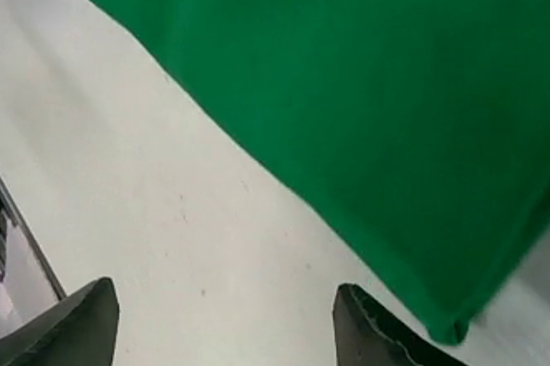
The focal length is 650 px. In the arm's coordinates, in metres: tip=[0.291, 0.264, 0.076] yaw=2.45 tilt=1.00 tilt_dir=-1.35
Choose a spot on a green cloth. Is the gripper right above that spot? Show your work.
Green cloth: pixel (426, 14)
Where the gripper would land: (356, 250)
Gap right in the image: about 0.014 m
Gap up in the image: about 0.061 m
Image right, in the arm's axes = (cos(yaw), sin(yaw)) = (cos(2.45), sin(2.45)) = (-0.770, 0.638)
Image up, in the arm's axes = (-sin(yaw), cos(yaw)) = (-0.638, -0.770)
Move = gap right * image right + gap up * image up = 0.014 * (-0.770, 0.638) + 0.061 * (-0.638, -0.770) = (-0.050, -0.038) m
New position = tip + move = (0.291, 0.264) + (-0.050, -0.038) = (0.241, 0.226) m
Distance to move = sqrt((-0.050)^2 + (-0.038)^2) = 0.063 m
Lined up (within 0.02 m)? 0.063 >= 0.02, so no
